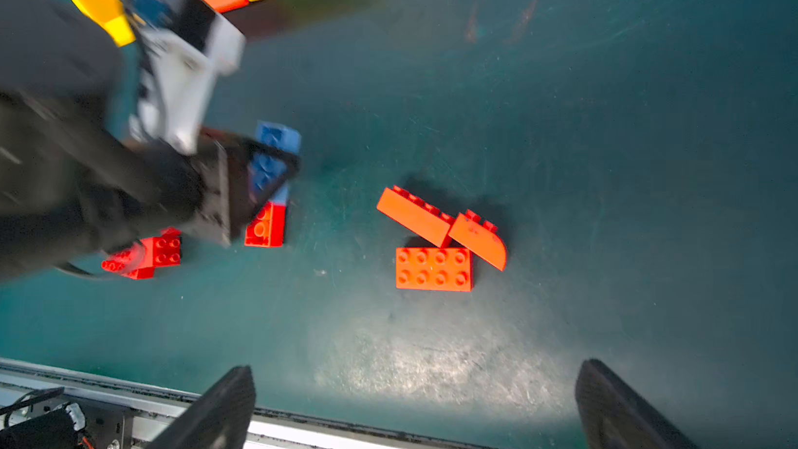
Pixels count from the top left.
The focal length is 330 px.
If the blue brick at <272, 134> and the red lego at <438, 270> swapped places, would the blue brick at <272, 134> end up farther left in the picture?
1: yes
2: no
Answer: 2
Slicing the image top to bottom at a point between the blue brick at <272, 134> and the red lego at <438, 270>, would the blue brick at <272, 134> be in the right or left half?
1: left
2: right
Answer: 1
